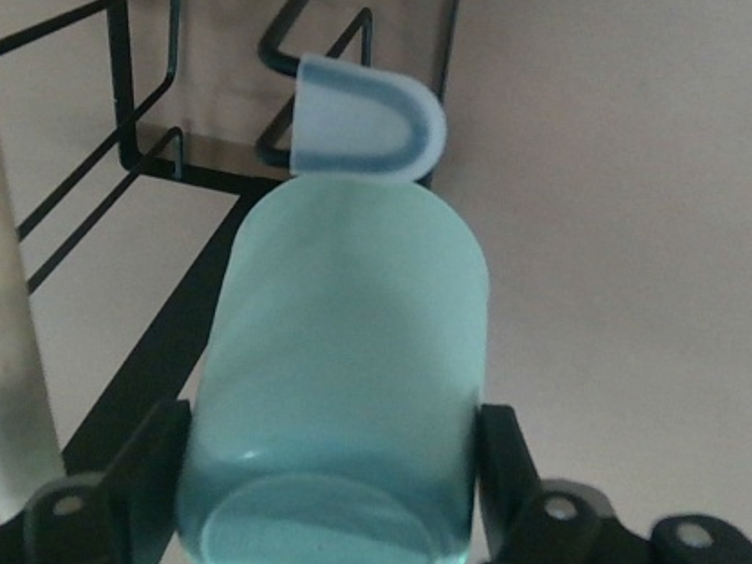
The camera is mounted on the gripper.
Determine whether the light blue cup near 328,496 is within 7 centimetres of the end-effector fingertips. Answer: Yes.
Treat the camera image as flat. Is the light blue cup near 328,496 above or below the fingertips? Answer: Below.
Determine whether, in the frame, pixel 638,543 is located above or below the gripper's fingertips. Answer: Below.
